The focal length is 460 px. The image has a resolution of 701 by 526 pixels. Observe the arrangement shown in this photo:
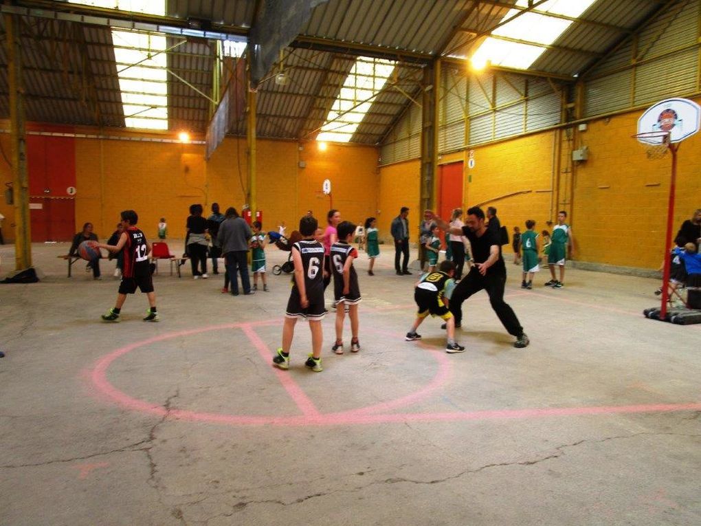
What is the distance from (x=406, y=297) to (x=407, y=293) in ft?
1.49

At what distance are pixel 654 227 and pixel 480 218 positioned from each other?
9.96m

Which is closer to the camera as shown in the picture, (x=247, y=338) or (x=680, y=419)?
(x=680, y=419)

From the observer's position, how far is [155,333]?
6.50 meters

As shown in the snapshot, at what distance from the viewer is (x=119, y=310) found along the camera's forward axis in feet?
23.6

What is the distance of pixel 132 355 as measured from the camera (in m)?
5.44

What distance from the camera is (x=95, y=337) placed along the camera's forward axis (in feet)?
20.5

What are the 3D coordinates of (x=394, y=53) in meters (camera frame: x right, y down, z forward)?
(1.28, -6.05, 13.33)

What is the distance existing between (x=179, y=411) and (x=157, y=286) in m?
7.68

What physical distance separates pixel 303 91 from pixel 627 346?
67.0 feet

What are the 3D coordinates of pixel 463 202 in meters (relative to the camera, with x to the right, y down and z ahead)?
(5.21, -2.79, 21.31)

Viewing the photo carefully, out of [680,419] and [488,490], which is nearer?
[488,490]

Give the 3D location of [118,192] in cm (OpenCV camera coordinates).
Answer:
(-1215, -367, 2420)

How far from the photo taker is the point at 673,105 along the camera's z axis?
777 cm

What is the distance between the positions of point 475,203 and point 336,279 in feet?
53.4

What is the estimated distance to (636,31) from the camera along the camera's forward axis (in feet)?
45.4

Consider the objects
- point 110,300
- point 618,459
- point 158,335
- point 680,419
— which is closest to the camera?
point 618,459

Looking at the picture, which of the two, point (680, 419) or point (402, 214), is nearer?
point (680, 419)

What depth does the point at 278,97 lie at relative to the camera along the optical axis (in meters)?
23.3

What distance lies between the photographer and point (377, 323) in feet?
23.9

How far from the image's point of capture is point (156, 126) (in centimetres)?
2442

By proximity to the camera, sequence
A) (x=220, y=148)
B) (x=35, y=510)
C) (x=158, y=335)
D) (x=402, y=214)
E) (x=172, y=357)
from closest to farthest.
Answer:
1. (x=35, y=510)
2. (x=172, y=357)
3. (x=158, y=335)
4. (x=402, y=214)
5. (x=220, y=148)

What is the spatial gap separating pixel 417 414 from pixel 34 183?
25.6 m
